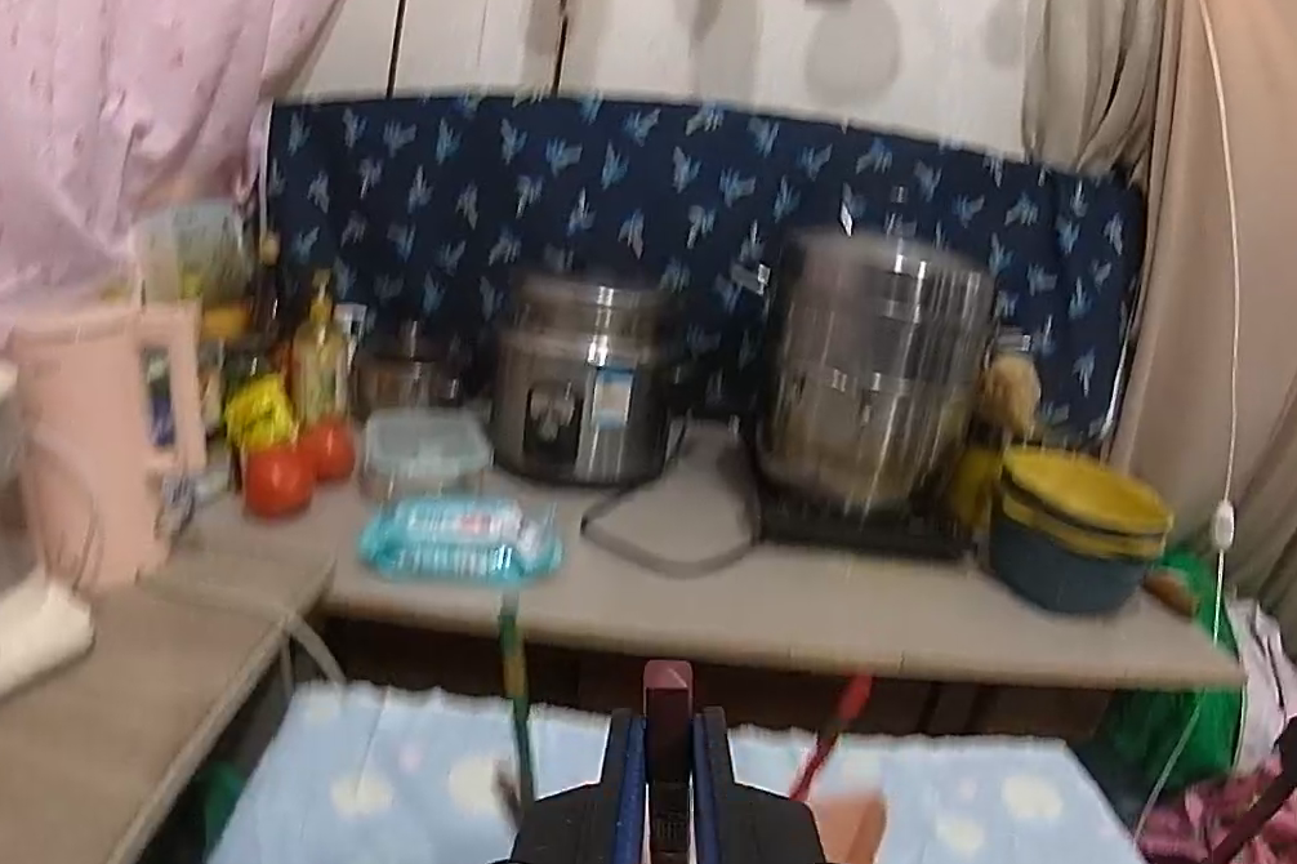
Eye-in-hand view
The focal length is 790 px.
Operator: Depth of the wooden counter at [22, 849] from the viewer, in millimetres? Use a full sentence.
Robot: The wooden counter at [22, 849] lies at roughly 332 mm from the camera.
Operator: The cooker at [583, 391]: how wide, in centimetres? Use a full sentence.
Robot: The span of the cooker at [583, 391] from edge to edge is 21.9 cm.
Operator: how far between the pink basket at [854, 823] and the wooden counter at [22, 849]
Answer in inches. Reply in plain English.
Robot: Straight-line distance, the pink basket at [854, 823] to the wooden counter at [22, 849]: 19.6 in.
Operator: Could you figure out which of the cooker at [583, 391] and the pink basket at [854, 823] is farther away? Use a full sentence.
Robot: Of the two, the cooker at [583, 391] and the pink basket at [854, 823], the farther is the cooker.
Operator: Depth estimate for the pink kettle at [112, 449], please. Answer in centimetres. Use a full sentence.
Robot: Along the camera's viewing axis, the pink kettle at [112, 449] is 57.3 cm out.
